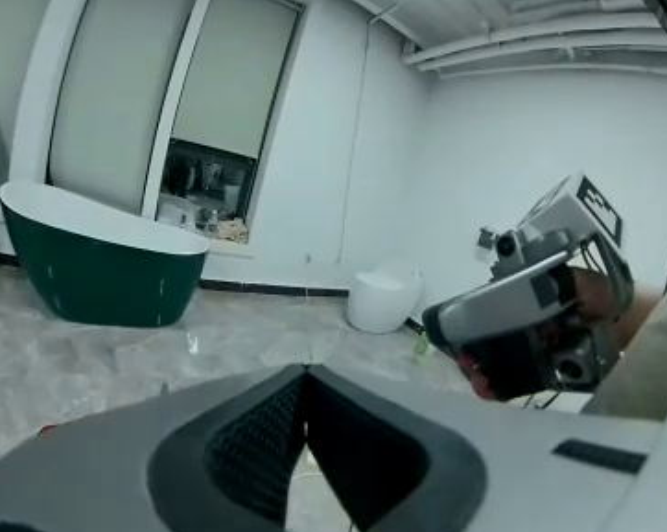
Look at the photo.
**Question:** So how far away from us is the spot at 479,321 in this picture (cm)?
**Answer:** About 15.2 centimetres

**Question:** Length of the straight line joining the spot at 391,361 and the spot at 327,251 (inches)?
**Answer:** About 45.9 inches

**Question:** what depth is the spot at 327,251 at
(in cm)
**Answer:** About 267.4 centimetres

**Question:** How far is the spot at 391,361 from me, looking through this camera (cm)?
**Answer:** About 204.7 centimetres

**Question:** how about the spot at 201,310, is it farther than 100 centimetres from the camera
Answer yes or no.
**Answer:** Yes

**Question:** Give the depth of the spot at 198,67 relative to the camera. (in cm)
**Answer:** About 166.3 centimetres

